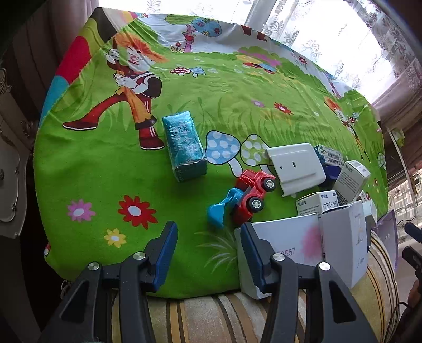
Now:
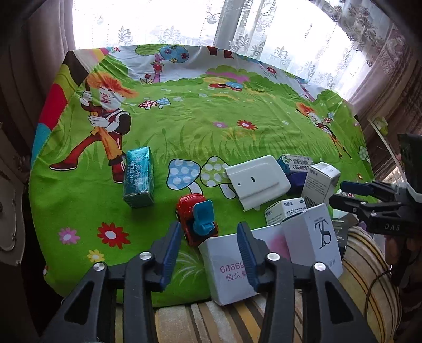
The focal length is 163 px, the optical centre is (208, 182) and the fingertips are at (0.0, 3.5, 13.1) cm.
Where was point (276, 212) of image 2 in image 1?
[312, 203]
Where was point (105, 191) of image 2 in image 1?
[129, 158]
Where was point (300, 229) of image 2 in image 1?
[342, 223]
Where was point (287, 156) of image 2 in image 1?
[323, 148]
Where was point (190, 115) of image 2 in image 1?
[227, 88]
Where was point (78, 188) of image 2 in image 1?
[96, 152]
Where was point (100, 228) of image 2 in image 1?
[122, 203]
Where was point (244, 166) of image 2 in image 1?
[285, 149]
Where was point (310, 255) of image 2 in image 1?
[348, 251]
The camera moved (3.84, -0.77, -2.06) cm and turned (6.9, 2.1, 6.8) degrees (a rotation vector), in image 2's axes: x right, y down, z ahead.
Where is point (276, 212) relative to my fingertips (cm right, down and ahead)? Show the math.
Same point in image 1: (312, 203)
Lens distortion: too large to triangulate
Depth ≈ 17.9 cm
Right of the camera ≈ 8.1 cm
Down from the camera ≈ 3.5 cm
From the fingertips = (right, down, depth) − fingertips = (8.1, 3.5, 17.9) − (0.0, 3.5, 13.1) = (8.1, 0.0, 4.8) cm
Between the fingers? no
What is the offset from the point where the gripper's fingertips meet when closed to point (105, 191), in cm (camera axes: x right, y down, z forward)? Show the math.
Same point in image 1: (129, 158)
Lens distortion: too large to triangulate
Depth ≈ 16.9 cm
Right of the camera ≈ -12.4 cm
Down from the camera ≈ 1.1 cm
From the fingertips = (right, down, depth) − fingertips = (-12.4, 1.1, 16.9) − (0.0, 3.5, 13.1) = (-12.4, -2.4, 3.8) cm
Between the fingers? no
